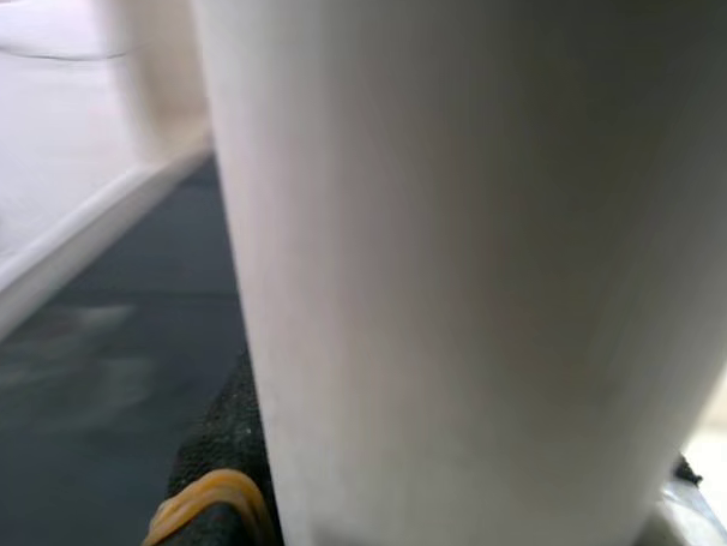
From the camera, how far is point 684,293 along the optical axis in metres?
0.050

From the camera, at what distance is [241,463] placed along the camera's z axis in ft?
0.218

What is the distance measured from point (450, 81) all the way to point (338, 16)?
0.011 meters

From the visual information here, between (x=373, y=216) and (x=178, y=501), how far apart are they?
0.148 feet

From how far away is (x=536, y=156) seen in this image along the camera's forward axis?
0.138 feet

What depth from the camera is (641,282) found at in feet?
0.156

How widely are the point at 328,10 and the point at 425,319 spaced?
0.102 ft

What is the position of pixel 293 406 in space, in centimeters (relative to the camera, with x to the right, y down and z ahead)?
(-0.9, 1.7, 6.2)

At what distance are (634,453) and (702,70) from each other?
0.044 metres

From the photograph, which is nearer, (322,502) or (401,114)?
(401,114)

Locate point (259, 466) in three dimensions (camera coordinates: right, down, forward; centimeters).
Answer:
(-1.5, 2.7, 6.7)

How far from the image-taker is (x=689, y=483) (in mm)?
65

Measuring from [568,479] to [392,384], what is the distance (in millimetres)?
26

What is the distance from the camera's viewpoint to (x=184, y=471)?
6.4 centimetres

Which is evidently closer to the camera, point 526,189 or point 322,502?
point 526,189

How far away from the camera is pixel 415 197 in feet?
0.150

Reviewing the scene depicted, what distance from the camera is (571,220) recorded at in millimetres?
44

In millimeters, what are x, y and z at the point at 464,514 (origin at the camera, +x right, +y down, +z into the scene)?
(13, 32, 63)

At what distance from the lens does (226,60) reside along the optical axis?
4.8 centimetres
